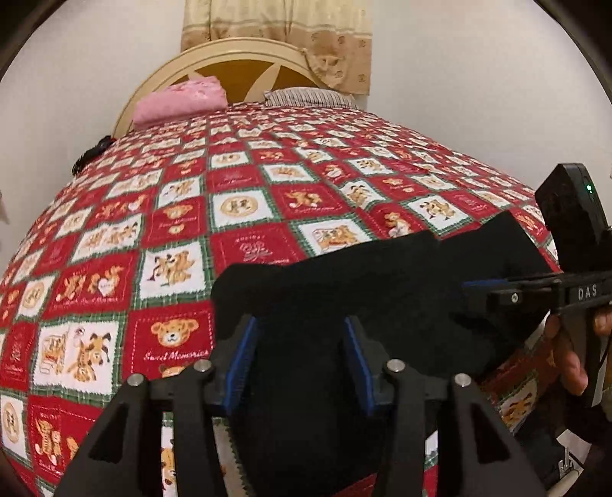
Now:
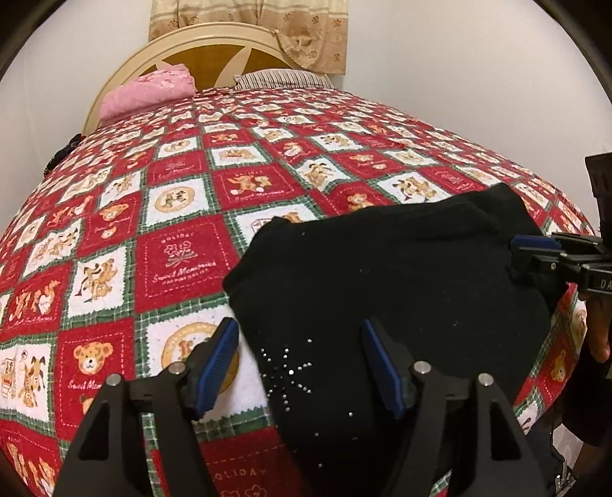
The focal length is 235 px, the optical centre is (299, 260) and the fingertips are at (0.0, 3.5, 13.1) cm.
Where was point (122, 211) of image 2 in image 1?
[187, 211]
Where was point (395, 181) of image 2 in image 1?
[421, 203]
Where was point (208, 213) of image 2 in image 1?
[274, 221]
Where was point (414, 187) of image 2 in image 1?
[437, 208]
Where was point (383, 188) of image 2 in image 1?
[412, 208]
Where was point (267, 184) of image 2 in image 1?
[319, 200]
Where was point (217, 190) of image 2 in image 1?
[277, 202]
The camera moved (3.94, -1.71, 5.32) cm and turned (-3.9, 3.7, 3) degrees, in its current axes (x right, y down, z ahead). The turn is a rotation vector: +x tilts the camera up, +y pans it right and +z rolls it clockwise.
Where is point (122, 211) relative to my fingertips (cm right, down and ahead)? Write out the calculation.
Same point in image 1: (187, 211)
Lens distortion: too large to triangulate
Depth by eye ≈ 21.9 cm
Right of the camera ≈ -21.3 cm
Down from the camera ≈ -5.9 cm
From the fingertips = (right, down, depth) − fingertips = (-21.3, -5.9, 21.9) − (0.0, 3.5, 13.1) = (-21.3, -9.4, 8.8) cm
Between the fingers? no
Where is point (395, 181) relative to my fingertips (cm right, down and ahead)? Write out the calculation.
Same point in image 1: (421, 203)
Lens distortion: too large to triangulate
Depth by eye ≈ 26.2 cm
Right of the camera ≈ 11.9 cm
Down from the camera ≈ -9.9 cm
From the fingertips = (right, down, depth) − fingertips = (11.9, -9.9, 26.2) − (0.0, 3.5, 13.1) = (11.9, -13.4, 13.1) cm
Between the fingers? no
